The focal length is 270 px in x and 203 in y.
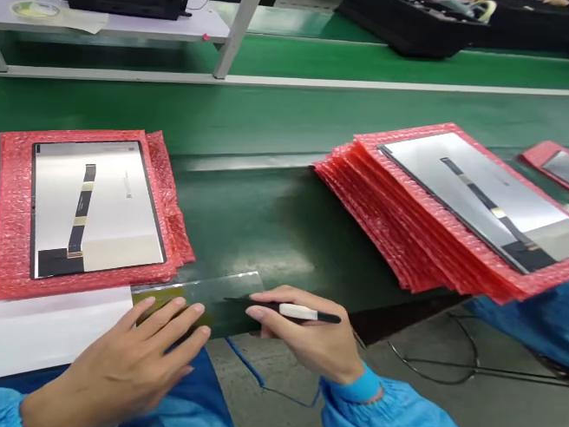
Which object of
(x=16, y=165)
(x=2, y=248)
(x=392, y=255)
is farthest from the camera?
(x=392, y=255)

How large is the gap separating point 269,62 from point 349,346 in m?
1.027

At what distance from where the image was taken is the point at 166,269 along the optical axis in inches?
12.03

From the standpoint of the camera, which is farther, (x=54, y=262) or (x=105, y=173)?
(x=105, y=173)

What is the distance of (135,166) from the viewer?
1.109ft

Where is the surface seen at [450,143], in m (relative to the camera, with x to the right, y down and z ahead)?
(0.219, -0.136, 0.517)

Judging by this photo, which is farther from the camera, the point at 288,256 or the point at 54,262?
the point at 288,256

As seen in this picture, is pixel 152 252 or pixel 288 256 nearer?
pixel 152 252

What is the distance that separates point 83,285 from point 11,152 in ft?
0.820

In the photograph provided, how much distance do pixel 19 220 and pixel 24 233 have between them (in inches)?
0.88

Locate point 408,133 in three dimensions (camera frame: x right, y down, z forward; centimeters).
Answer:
(16.6, -15.7, 50.0)

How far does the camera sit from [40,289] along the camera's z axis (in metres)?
0.226

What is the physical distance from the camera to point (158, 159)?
0.380 meters

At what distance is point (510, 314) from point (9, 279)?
1.164m

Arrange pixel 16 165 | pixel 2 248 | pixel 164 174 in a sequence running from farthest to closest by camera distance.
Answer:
pixel 164 174 → pixel 16 165 → pixel 2 248

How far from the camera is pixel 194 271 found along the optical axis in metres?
0.359

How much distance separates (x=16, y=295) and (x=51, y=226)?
0.102 m

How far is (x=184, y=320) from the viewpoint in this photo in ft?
0.924

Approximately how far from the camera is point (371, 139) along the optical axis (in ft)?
1.514

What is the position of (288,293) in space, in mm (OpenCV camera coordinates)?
(0, 113, 330)

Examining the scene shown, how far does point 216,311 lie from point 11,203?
0.995 ft

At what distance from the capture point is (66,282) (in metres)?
0.241

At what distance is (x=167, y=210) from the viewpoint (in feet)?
1.187
